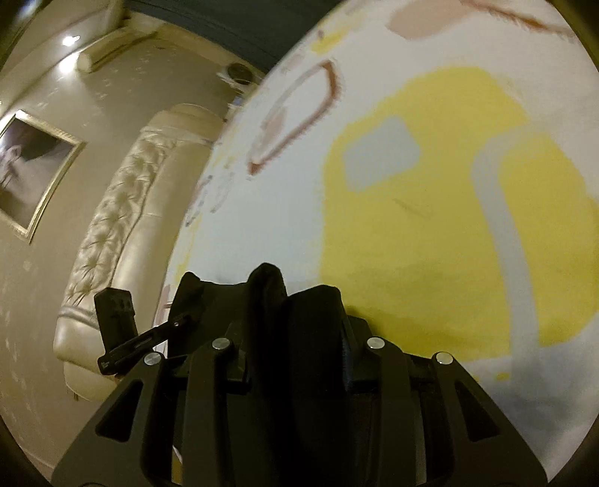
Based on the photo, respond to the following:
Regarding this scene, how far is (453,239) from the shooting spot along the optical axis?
96 mm

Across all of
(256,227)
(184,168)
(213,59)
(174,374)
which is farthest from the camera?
(213,59)

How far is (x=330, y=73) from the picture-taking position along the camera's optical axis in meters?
0.312

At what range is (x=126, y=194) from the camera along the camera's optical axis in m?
1.047

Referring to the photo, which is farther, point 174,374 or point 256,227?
point 256,227

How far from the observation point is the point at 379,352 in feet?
0.228

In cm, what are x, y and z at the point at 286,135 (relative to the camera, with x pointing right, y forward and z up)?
(-2.1, 33.9, 17.1)

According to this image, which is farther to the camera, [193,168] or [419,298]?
[193,168]

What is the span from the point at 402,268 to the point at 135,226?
129.9cm

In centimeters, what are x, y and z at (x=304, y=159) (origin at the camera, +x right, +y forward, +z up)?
(0.6, 25.5, 9.7)

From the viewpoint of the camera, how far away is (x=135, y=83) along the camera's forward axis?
1.415m

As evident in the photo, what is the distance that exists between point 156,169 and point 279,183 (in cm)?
127.6

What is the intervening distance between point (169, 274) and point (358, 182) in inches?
38.28

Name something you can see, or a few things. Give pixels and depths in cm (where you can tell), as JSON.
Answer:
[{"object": "cream tufted headboard", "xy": [123, 225], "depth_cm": 98.2}, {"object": "pants", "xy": [310, 318]}]

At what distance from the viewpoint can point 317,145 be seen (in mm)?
244

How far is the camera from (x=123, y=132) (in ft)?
4.211

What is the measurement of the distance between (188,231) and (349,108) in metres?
0.820

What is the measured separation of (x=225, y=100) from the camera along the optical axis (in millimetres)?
1911
